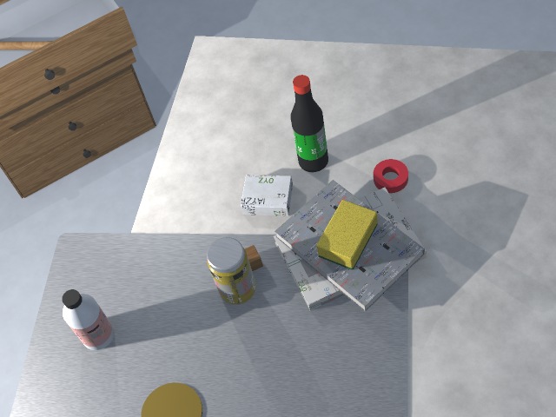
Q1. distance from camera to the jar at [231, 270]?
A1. About 137 cm.

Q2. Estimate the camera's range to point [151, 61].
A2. About 314 cm.

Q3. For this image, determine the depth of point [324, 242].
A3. About 142 cm.

